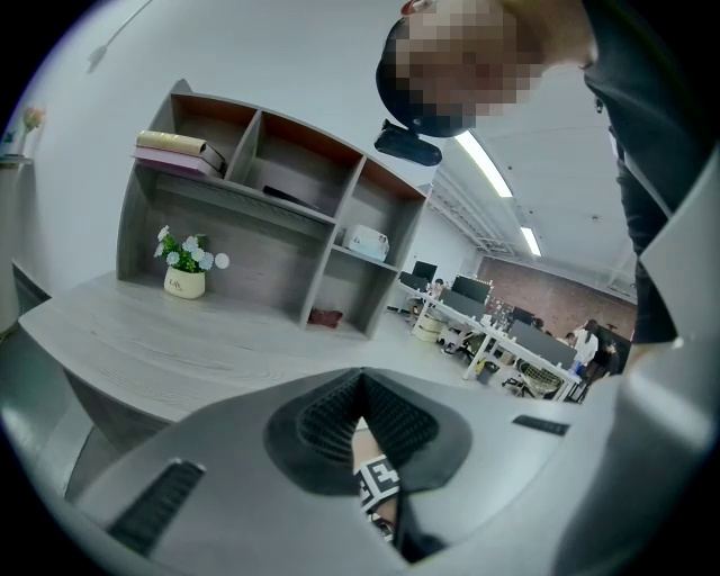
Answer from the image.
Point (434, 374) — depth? It's 1.80 m away.
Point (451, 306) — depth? It's 2.38 m away.
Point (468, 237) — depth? It's 4.34 m away.
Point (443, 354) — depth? It's 2.42 m away.
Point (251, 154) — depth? It's 0.35 m away.
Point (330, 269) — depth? It's 0.59 m away.
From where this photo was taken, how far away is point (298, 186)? About 0.46 m.
